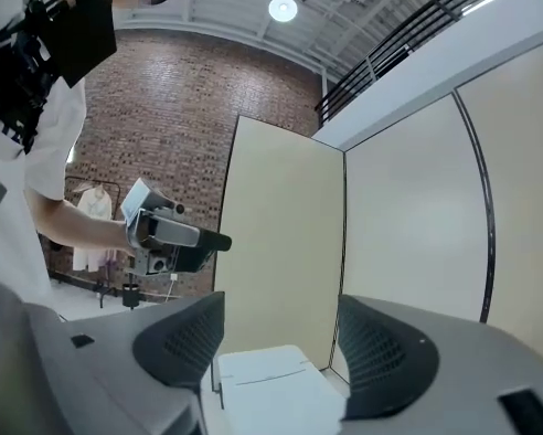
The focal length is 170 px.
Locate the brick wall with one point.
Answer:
(173, 120)

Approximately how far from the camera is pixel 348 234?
112.1 centimetres

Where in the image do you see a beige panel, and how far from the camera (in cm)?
(285, 231), 99.1 cm

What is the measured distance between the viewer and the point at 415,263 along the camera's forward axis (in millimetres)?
642

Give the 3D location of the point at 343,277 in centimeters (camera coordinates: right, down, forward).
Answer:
(51.4, 43.4, 109.5)

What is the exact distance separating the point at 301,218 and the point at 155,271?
89.1 cm

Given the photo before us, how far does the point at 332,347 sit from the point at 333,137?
267.3 centimetres

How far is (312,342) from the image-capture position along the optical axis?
3.211 ft

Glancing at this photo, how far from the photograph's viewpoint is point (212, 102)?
245.8 centimetres

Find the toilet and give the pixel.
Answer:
(263,399)

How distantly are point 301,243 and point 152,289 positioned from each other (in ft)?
7.174

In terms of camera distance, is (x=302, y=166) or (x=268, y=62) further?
(x=268, y=62)

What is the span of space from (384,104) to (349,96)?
4.644 ft

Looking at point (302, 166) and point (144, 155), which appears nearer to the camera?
point (302, 166)

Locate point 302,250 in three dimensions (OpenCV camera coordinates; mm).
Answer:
(196, 205, 1022)

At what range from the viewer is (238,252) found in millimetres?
882

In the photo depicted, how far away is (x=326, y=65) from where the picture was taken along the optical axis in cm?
335.4

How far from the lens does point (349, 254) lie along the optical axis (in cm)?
108.4

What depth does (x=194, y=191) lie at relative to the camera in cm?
224.6

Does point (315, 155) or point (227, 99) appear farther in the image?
point (227, 99)
